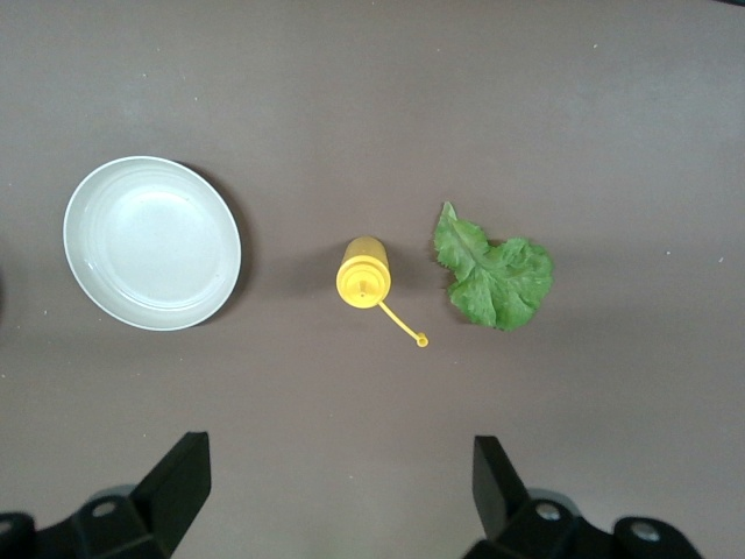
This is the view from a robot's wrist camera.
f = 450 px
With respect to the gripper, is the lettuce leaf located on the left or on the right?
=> Right
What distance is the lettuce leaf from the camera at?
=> 52.5 cm
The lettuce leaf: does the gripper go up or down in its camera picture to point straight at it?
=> Up
